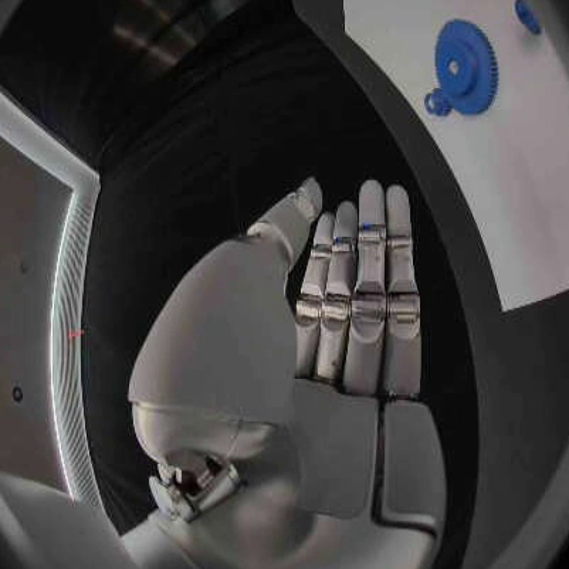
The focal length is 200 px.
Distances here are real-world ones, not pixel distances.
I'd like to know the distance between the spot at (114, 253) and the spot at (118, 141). ~75.0 cm
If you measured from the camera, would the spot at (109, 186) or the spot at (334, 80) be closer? the spot at (334, 80)
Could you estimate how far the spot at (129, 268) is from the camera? ~79.2 cm
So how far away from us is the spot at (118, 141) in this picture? ~93.0 cm
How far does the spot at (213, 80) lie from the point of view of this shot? ~83.5 cm
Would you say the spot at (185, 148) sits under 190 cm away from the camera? yes
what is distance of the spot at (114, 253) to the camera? ~85.0 cm
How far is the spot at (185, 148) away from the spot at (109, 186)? ~80.2 cm
